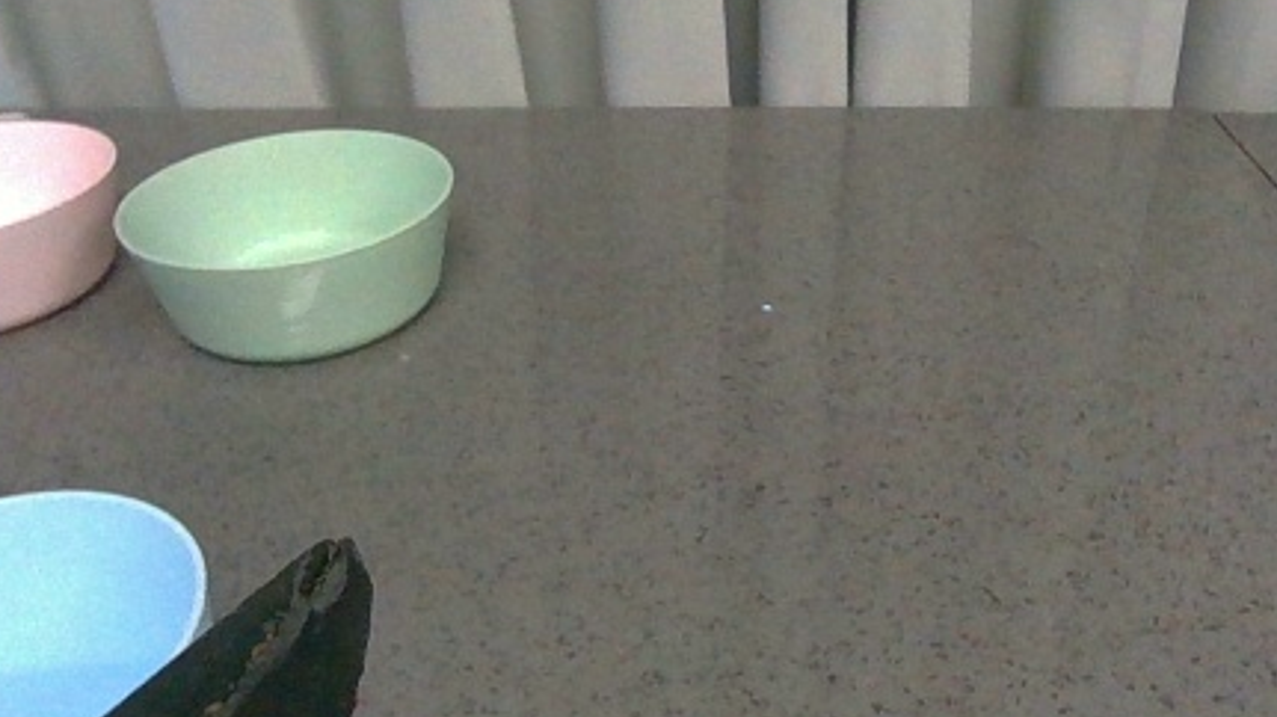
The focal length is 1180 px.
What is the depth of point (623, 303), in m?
0.452
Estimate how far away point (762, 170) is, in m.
0.561
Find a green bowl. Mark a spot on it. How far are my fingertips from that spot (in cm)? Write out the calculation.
Where the fingertips would meet: at (808, 563), depth ≈ 10.0 cm
Green bowl: at (303, 271), depth ≈ 38.5 cm
Ahead = object depth − fingertip depth = 38.5 − 10.0 = 28.5 cm
Right of the fingertips ≈ -14.3 cm
Down from the fingertips ≈ -3.2 cm
Distance = √(ahead² + right² + down²) = √(28.5² + (-14.3)² + (-3.2)²) = 32.0 cm
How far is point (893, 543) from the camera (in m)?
0.332
